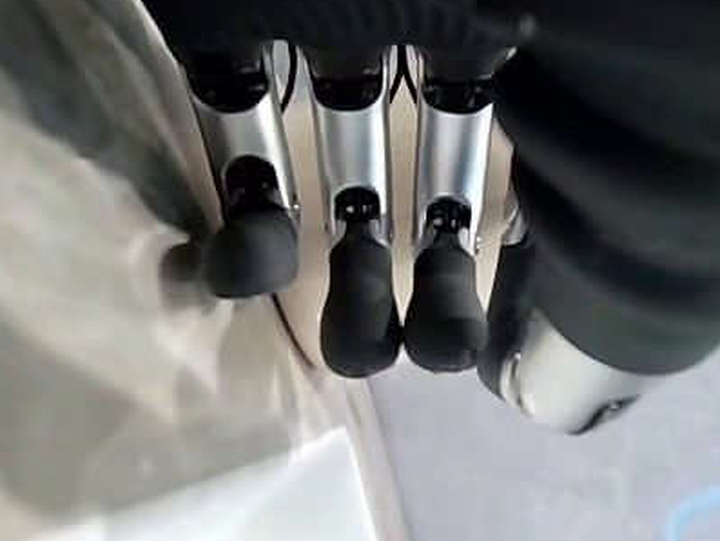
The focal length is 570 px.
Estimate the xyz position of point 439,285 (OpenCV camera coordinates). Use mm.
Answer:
(18, 4, 125)

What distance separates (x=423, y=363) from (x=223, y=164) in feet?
0.18

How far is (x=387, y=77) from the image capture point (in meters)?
0.12

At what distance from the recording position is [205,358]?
0.10 meters

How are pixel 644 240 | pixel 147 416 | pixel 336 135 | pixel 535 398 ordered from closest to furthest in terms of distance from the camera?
pixel 644 240, pixel 147 416, pixel 535 398, pixel 336 135

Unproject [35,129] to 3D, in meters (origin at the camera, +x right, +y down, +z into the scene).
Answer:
(-0.037, -0.016, 0.071)

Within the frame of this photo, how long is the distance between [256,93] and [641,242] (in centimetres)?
7.6

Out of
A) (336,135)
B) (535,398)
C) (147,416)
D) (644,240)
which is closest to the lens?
(644,240)

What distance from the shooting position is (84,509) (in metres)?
0.07

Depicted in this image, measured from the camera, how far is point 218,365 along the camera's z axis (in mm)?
110

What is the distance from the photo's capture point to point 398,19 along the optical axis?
70 millimetres

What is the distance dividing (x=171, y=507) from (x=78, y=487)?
2.1 cm

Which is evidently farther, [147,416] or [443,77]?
[443,77]

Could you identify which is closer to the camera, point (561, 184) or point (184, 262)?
point (561, 184)

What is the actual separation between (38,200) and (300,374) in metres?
0.10

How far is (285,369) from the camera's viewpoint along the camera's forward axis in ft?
0.50

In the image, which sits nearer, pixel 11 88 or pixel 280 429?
pixel 11 88

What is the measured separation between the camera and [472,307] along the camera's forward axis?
12.0 centimetres

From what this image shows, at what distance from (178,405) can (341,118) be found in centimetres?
6.6

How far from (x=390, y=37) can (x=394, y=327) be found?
6.3 centimetres

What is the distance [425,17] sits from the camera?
2.70 inches

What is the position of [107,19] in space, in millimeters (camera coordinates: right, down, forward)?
(-39, -39, 95)

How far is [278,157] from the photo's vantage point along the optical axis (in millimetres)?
120
